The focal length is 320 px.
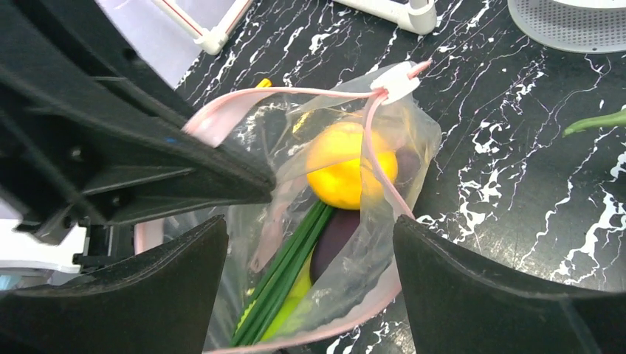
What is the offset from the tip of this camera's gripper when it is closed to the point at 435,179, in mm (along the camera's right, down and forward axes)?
(147, -20, 230)

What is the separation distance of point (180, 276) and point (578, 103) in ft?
1.37

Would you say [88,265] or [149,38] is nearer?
[88,265]

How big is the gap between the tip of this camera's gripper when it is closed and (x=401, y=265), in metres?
0.04

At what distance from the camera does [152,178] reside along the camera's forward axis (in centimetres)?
13.7

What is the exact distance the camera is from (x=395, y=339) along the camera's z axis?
1.139ft

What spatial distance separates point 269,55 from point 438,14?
28.6 centimetres

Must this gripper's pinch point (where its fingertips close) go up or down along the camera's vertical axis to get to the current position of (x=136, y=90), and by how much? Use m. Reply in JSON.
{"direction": "up", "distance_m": 0.055}

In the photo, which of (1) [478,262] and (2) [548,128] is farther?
(2) [548,128]

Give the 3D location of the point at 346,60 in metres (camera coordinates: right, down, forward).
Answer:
(0.051, -0.185, 0.492)

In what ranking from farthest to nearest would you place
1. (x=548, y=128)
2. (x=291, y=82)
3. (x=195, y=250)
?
(x=291, y=82)
(x=548, y=128)
(x=195, y=250)

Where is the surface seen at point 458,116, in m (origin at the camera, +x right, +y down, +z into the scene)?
(0.178, -0.079, 0.390)

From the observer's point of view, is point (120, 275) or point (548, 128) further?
point (548, 128)

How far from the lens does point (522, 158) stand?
345 millimetres

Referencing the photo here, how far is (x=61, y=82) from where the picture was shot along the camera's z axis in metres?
0.11

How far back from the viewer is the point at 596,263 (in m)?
0.29

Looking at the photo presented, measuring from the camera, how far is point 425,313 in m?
0.11

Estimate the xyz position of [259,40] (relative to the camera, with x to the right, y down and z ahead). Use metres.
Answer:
(-0.101, -0.263, 0.598)

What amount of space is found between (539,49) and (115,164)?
1.465 feet

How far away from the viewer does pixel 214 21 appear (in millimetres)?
684

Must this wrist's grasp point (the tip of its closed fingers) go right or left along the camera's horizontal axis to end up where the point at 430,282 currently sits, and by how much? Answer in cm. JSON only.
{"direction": "right", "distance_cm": 3.9}

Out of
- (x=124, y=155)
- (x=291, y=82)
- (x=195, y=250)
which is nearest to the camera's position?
(x=195, y=250)

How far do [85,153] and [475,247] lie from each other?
34.9 cm

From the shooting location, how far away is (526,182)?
33.6 centimetres

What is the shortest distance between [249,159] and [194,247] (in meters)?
0.05

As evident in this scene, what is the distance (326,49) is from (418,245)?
468 mm

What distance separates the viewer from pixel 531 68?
0.37 m
